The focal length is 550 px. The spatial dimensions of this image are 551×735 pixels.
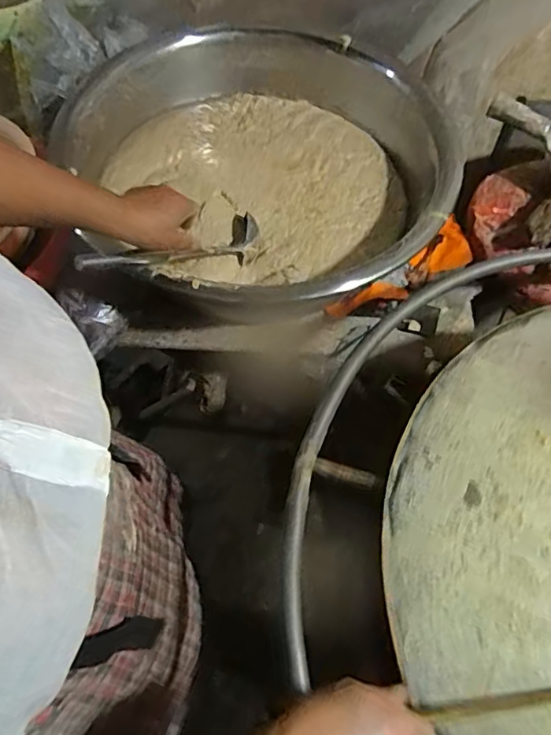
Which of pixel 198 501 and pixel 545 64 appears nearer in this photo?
pixel 545 64

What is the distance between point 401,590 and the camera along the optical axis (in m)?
0.49

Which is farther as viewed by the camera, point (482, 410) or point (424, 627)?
point (482, 410)

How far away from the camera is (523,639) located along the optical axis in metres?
0.47

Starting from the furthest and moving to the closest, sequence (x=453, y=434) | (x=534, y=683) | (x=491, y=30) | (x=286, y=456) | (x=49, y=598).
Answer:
(x=286, y=456), (x=491, y=30), (x=453, y=434), (x=534, y=683), (x=49, y=598)

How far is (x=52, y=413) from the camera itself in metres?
0.28

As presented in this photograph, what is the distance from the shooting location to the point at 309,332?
86.7cm

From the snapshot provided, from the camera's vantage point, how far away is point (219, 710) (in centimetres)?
108.1

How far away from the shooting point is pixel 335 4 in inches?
38.13

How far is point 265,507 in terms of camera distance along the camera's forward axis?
1372 millimetres

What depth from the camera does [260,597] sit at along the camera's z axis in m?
1.26

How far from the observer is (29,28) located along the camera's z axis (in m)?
0.93

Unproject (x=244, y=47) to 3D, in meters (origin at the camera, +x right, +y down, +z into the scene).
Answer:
(-0.057, -0.583, 1.009)

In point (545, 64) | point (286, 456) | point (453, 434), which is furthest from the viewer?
point (286, 456)

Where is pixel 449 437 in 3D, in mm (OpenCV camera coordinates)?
(177, 72, 564)

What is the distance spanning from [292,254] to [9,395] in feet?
2.13

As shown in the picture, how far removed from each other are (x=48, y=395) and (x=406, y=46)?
0.94m

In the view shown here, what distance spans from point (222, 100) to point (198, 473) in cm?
87.5

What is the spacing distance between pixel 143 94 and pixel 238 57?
0.20 m

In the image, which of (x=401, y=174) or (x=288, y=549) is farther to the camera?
(x=401, y=174)

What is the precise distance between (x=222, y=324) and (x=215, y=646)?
738 millimetres

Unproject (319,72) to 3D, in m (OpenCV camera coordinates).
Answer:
(0.079, -0.531, 0.998)

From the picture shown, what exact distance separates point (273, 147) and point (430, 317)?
40.4cm
